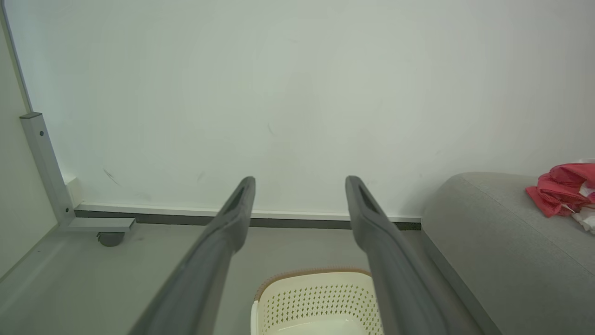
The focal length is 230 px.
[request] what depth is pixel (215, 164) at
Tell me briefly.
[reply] Close to 666 mm.
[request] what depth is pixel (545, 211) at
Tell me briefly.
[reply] Close to 471 mm.
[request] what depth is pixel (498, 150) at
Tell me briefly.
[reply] Close to 783 mm.
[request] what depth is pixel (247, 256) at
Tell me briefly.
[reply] Close to 672 mm.
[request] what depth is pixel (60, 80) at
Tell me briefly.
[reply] Close to 513 mm.
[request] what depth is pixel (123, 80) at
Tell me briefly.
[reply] Close to 539 mm.
